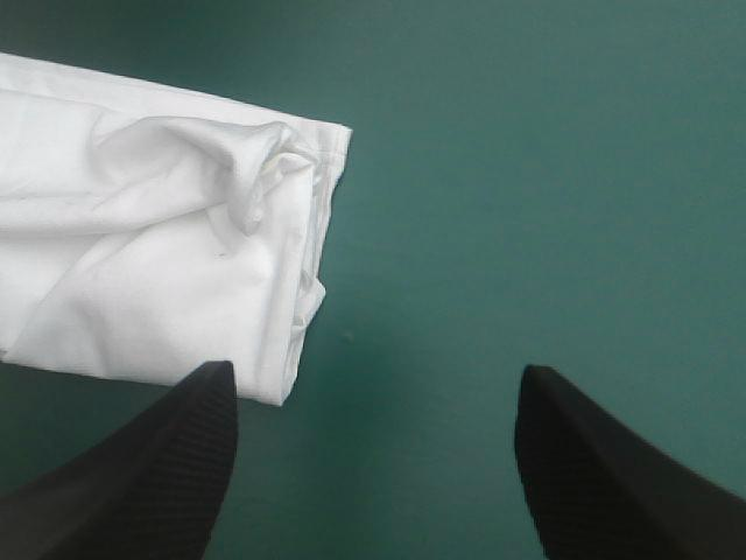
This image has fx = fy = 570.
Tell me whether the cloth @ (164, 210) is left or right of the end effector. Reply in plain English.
The answer is left.
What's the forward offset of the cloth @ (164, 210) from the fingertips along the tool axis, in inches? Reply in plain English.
Approx. 6.2 inches.
